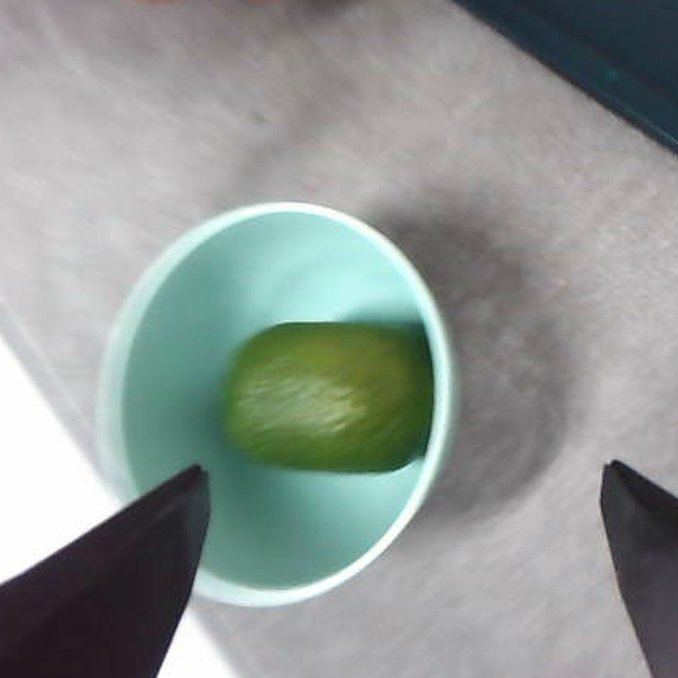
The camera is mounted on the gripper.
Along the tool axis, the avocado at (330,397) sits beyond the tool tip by 92 millimeters.
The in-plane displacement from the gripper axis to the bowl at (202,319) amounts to 72 millimeters left and 22 millimeters down.
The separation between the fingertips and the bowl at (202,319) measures 154 millimeters.
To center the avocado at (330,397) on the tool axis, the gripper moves 24 millimeters left and 31 millimeters down.
